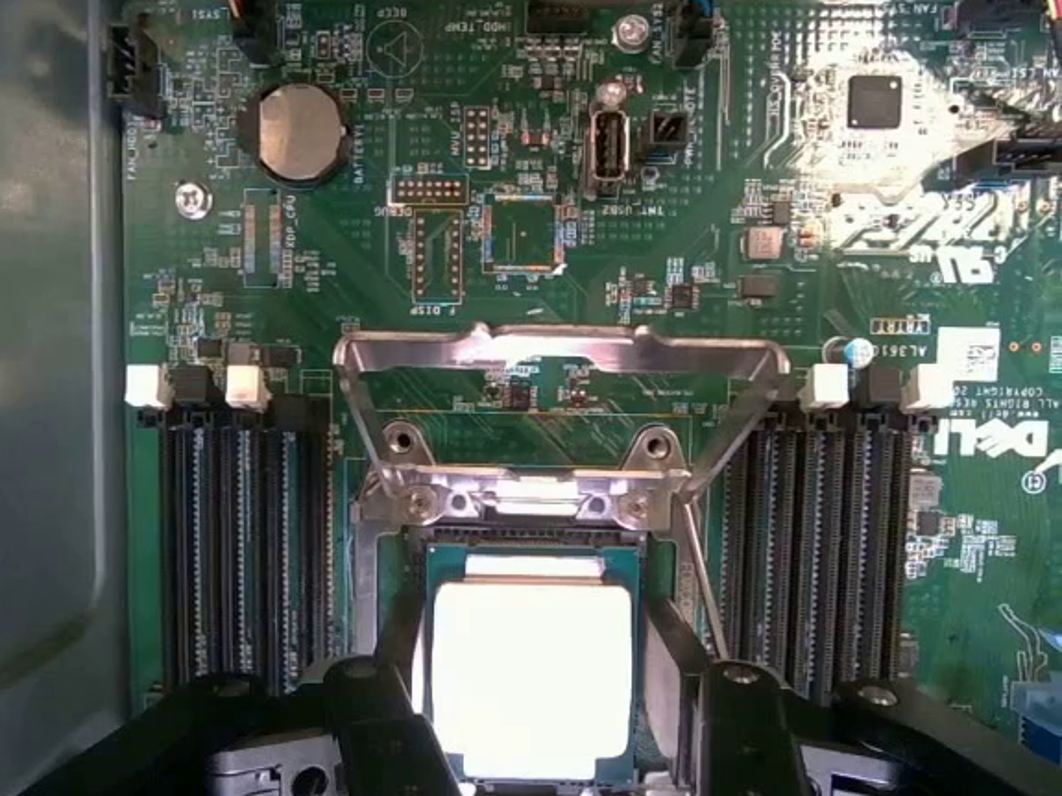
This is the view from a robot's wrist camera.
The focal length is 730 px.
Operator: what is distance between the green motherboard seen at 793,202 and the white sticker seen at 970,349
Options: 2 inches | 3 inches
Robot: 2 inches
Operator: depth of the white sticker seen at 970,349
Options: 6 inches | 17 inches | 10 inches
Robot: 6 inches
